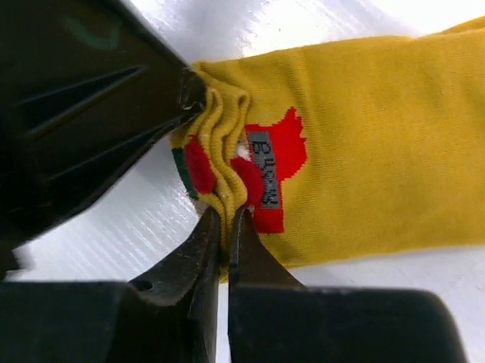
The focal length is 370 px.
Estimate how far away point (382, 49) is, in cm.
13.0
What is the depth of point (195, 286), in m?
0.076
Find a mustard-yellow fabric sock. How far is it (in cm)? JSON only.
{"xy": [391, 144], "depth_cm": 13.0}
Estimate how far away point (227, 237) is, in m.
0.110
